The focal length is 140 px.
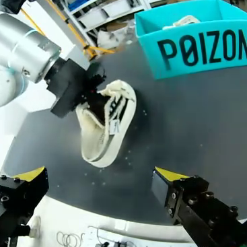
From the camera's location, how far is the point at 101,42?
7.820 ft

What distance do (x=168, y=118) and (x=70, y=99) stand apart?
0.760 feet

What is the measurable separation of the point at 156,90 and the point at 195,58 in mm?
157

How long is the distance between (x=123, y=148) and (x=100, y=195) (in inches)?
4.95

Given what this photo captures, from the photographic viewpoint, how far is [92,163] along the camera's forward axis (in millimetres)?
314

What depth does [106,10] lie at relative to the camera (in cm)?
164.7

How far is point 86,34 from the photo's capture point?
6.955 feet

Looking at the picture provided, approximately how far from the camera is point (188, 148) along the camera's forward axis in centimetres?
28.1

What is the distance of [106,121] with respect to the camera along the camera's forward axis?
1.056ft

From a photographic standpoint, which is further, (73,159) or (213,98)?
(73,159)

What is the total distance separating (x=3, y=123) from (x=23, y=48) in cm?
141.6

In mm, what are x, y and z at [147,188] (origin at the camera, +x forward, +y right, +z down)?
(271, 54, 132)

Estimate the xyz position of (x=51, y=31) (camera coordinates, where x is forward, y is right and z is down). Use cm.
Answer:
(175.3, -111.4, -151.2)

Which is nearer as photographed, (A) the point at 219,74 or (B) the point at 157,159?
(B) the point at 157,159

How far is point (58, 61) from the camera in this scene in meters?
0.247

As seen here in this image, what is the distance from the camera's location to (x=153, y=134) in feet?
1.098

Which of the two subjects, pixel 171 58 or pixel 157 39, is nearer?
pixel 157 39
